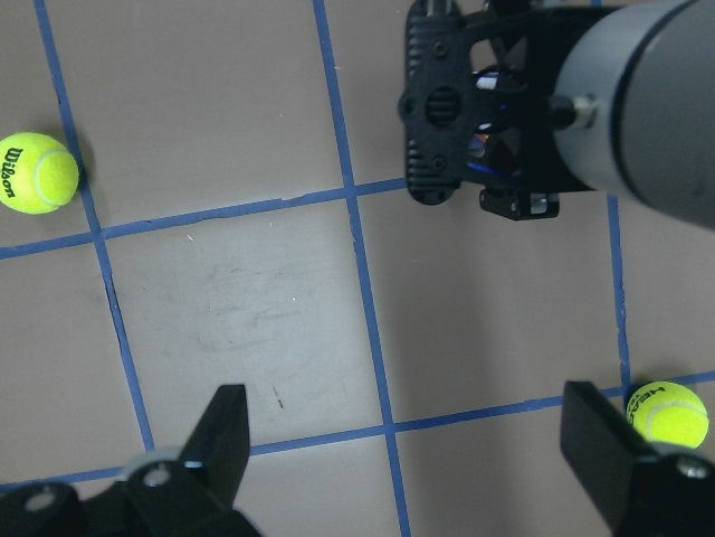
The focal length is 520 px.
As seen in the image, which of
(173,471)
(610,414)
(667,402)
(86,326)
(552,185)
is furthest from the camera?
(86,326)

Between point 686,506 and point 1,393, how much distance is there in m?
0.594

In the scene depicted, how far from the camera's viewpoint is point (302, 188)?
480 mm

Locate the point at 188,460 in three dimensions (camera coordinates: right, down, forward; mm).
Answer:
(-37, 40, 108)

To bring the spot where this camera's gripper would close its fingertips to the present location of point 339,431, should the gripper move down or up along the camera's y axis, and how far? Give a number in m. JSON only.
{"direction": "down", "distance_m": 0.125}

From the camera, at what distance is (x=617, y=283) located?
50.0 cm

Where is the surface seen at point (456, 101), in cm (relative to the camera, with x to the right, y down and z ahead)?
(3.5, -6.5, 20.5)

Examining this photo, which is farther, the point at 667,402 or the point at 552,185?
the point at 667,402

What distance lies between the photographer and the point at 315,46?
1.509 feet

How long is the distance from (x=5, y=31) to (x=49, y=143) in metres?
0.118

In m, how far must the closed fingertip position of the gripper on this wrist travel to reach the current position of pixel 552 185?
0.119

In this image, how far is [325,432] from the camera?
1.708 ft

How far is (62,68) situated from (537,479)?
23.47 inches

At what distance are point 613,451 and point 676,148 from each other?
0.093 meters

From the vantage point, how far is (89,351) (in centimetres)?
50.3

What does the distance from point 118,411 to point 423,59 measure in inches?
18.37

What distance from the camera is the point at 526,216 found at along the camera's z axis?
27.5cm

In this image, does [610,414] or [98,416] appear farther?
[98,416]

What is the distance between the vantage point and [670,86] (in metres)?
0.153

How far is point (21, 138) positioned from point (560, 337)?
506mm

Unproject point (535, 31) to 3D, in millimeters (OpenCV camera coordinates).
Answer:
(66, -92, 204)

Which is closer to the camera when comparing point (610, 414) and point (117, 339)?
point (610, 414)

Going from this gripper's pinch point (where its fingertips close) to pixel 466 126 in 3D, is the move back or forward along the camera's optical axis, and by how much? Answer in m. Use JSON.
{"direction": "forward", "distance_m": 0.050}

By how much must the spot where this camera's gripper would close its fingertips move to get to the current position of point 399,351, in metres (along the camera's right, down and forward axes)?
(0.020, 0.044, 0.348)

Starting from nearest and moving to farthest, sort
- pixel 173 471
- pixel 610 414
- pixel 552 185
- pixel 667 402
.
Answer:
pixel 173 471
pixel 610 414
pixel 552 185
pixel 667 402

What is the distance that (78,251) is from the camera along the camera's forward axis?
0.486 metres

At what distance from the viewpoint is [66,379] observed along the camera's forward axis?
0.507 m
